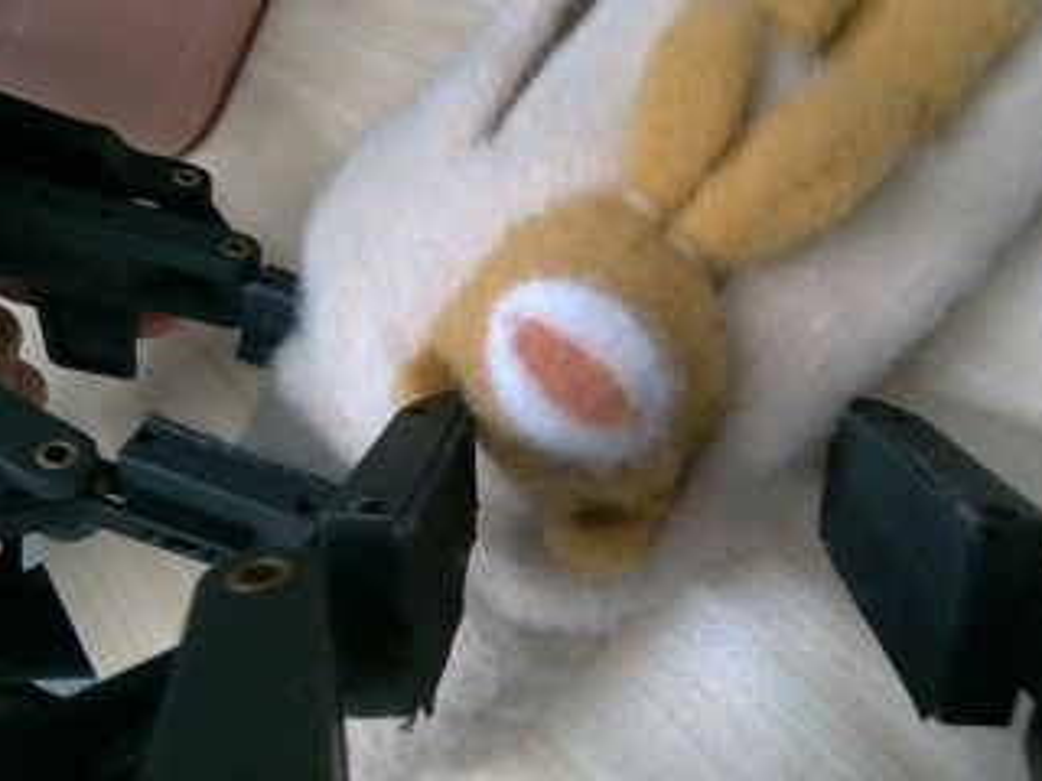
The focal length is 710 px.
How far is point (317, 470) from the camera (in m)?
0.121
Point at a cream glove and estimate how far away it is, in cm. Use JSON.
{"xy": [652, 235], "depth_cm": 9.6}
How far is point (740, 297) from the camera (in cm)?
10.0
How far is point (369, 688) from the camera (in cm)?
7.1
